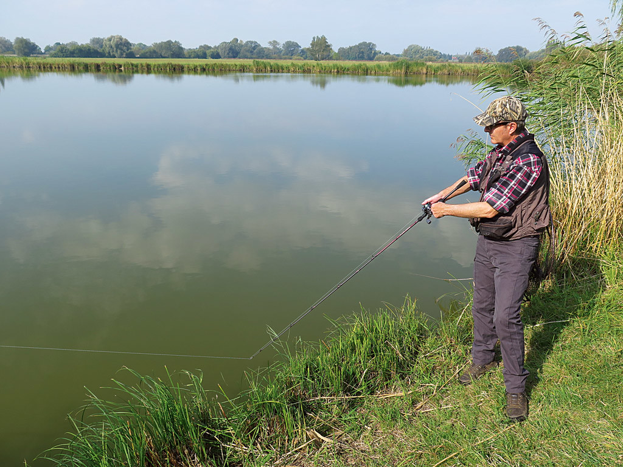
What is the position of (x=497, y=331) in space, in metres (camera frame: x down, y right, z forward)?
(0.63, 1.19, 2.82)

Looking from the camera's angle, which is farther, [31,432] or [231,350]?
[231,350]

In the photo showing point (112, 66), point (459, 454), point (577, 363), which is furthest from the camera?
point (112, 66)

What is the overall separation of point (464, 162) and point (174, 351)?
8.56 metres

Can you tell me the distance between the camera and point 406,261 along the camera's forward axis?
5.96 meters

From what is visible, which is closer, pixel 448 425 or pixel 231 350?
pixel 448 425

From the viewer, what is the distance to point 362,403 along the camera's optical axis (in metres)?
3.07

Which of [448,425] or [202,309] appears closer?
[448,425]

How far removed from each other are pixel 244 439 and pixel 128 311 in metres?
2.55

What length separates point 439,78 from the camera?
3884cm

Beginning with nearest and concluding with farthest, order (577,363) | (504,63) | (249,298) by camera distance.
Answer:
(577,363), (249,298), (504,63)

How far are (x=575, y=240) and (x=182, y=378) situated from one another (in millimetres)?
3829

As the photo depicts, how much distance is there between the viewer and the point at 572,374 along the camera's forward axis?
119 inches

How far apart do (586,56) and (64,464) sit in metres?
6.73

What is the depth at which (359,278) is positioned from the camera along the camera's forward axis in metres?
5.46

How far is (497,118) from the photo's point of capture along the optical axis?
2721mm

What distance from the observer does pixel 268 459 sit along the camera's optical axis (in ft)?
8.44

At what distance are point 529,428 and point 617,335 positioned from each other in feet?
4.28

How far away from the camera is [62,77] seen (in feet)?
114

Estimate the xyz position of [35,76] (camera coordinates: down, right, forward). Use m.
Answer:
(-12.49, -21.91, 35.19)

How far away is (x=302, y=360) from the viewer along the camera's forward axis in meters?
3.20

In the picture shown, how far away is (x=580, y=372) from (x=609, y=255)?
5.19ft

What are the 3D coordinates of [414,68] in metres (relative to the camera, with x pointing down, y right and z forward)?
(-15.82, 9.82, 42.44)
